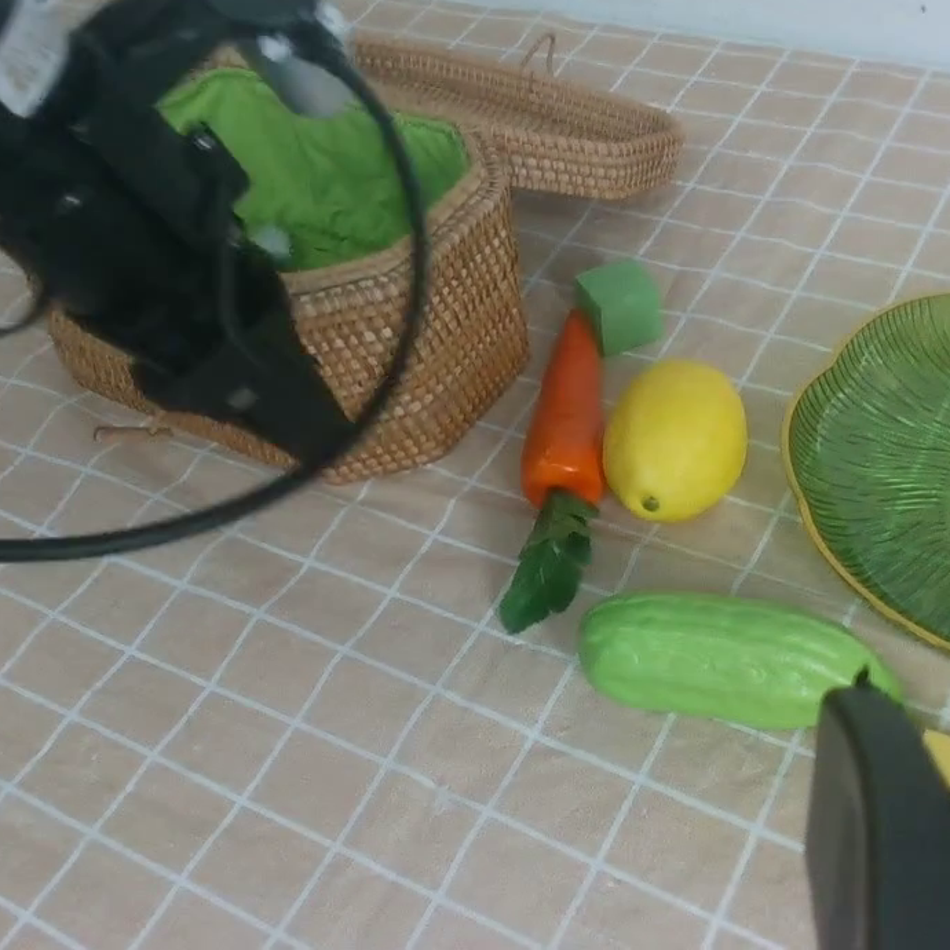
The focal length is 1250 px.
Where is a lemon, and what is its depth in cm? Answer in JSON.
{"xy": [673, 435], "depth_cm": 55.8}
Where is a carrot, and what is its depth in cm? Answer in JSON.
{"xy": [563, 445], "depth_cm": 59.0}
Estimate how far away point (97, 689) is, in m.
0.573
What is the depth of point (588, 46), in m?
0.945
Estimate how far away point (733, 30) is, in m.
0.918
